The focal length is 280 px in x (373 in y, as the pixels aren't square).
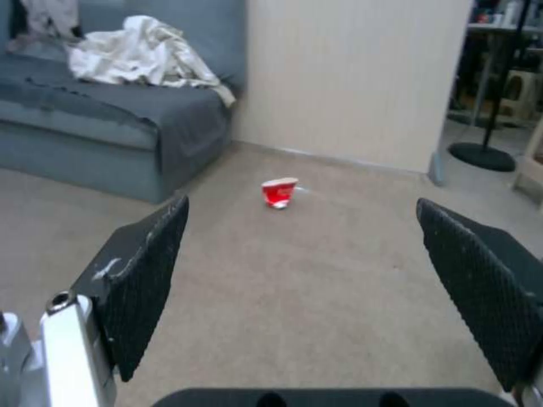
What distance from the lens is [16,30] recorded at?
1.450 m

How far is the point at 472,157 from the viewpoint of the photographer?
1794 mm

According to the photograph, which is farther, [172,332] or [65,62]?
[65,62]

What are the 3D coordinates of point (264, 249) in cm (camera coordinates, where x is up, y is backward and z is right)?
(-10.3, -87.4, -1.8)

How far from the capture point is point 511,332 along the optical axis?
76 millimetres

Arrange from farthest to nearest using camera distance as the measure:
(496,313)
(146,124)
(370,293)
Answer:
(146,124) → (370,293) → (496,313)

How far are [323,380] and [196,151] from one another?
2.846 feet

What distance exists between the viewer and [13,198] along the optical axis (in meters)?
0.964

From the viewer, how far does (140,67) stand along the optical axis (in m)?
1.173

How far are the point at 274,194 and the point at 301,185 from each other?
23.9 centimetres

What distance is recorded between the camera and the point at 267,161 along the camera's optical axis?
146.3 cm

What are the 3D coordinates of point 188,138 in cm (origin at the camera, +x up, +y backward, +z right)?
(20.1, -109.3, -32.7)

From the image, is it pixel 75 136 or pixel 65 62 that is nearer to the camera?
pixel 75 136

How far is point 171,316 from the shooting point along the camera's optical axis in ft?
2.033

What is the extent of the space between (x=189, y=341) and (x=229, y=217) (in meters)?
0.451

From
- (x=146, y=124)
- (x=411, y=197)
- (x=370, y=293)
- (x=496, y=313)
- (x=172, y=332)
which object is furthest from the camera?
(x=411, y=197)

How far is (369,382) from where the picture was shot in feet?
1.832

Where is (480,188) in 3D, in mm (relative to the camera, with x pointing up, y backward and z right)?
(71, -1477, 1126)

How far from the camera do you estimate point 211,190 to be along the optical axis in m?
1.144

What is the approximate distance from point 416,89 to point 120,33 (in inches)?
57.11

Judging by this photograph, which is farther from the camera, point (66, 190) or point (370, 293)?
point (66, 190)

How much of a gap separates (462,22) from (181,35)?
134.8 centimetres

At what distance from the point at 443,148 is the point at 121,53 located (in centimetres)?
206.3
